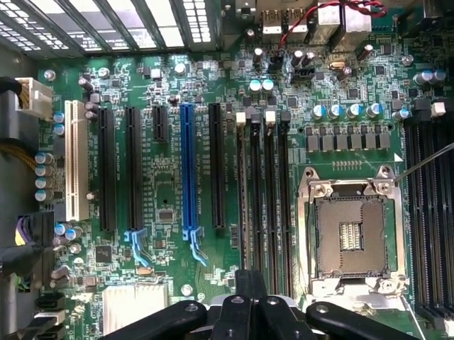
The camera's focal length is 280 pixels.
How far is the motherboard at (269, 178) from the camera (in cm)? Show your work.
Physical size ~ 26.1 cm
Endpoints: (39, 180), (393, 178)
Size in pixels = sqrt((393 - 39)**2 + (180 - 178)**2) = 354 px
Depth = focal length * physical size / size in pixels = 280 * 26.1 / 354 = 20.6 cm
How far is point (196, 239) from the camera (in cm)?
19.6
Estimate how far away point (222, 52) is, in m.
0.21
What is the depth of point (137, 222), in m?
0.20
